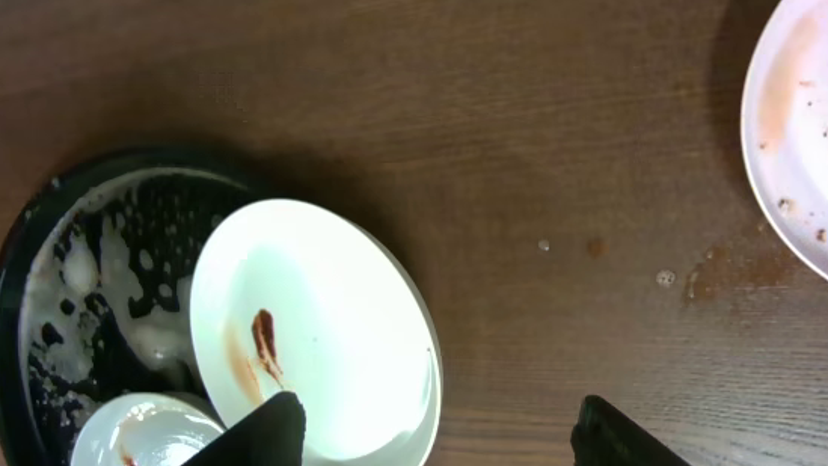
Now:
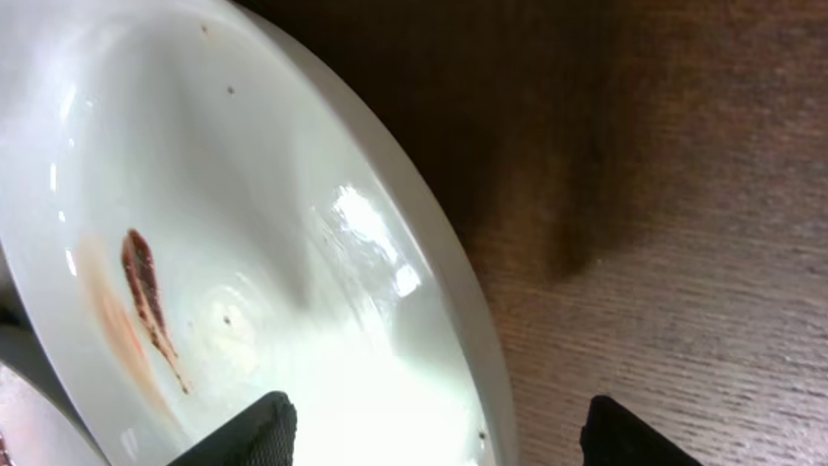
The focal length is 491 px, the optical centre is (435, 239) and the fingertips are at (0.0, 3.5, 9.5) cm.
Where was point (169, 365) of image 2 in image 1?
[275, 381]
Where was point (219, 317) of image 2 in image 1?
[310, 341]
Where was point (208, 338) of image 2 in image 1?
[302, 356]
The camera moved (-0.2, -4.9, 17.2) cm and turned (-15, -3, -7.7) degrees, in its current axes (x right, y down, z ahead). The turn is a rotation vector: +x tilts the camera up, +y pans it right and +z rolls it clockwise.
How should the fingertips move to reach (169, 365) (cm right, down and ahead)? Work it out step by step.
Same point in image 1: (275, 381)
Lens distortion: small
Corrected for the turn = (275, 381) rotated by (15, 3, 7.7) degrees = (300, 228)
Shift in y = 228 − 365 = -137 px
Pixels from centre = 228 − 239 = -11 px
Depth = (focal length × move down − pixels from centre × move ahead) ÷ shift = (491 × (-4.9) − (-11) × 17.2) ÷ (-137) = (-2405.9 − (-189.2)) ÷ (-137) = -2216.7 ÷ (-137) = 16.2 cm
Right of the camera = (x − centre x) × depth ÷ focal length = (169 − 435) × 16.2 ÷ 491 = -8.8 cm
Down from the camera = (y − centre y) × depth ÷ focal length = (365 − 239) × 16.2 ÷ 491 = 4.2 cm
Offset = (right, down, depth) − fingertips = (-8.8, 4.2, 16.2) − (0.0, 3.5, 9.5) = (-8.8, 0.7, 6.7) cm
Would closing now pinch that exact spot? no
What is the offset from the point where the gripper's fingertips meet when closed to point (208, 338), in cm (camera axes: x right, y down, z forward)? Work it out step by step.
Same point in image 1: (302, 356)
Lens distortion: small
Corrected for the turn = (302, 356) rotated by (15, 3, 7.7) degrees = (327, 209)
Shift in y = 209 − 338 = -129 px
Pixels from centre = 209 − 239 = -30 px
Depth = (focal length × move down − pixels from centre × move ahead) ÷ shift = (491 × (-4.9) − (-30) × 17.2) ÷ (-129) = (-2405.9 − (-516)) ÷ (-129) = -1889.9 ÷ (-129) = 14.7 cm
Right of the camera = (x − centre x) × depth ÷ focal length = (208 − 435) × 14.7 ÷ 491 = -6.8 cm
Down from the camera = (y − centre y) × depth ÷ focal length = (338 − 239) × 14.7 ÷ 491 = 3.0 cm
Offset = (right, down, depth) − fingertips = (-6.8, 3.0, 14.7) − (0.0, 3.5, 9.5) = (-6.8, -0.5, 5.2) cm
Would closing now pinch that exact spot? no
